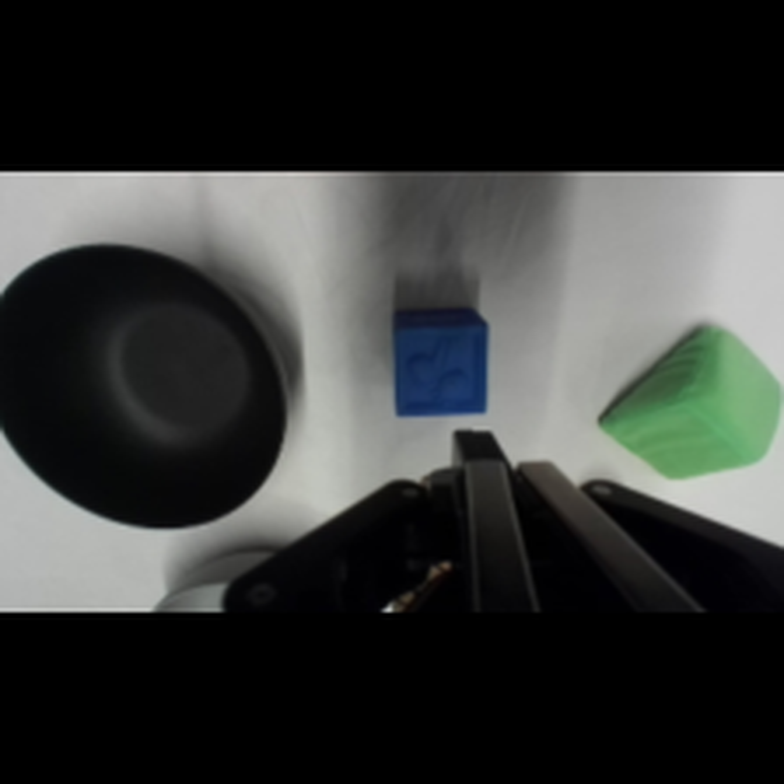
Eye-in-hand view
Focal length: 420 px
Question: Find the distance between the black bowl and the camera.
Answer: Around 30.8 cm.

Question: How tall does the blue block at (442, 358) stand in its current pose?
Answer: I'd say 5.4 cm.

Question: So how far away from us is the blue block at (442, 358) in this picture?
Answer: Its depth is about 24.8 cm.

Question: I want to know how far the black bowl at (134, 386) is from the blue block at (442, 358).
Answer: Roughly 22.6 cm.

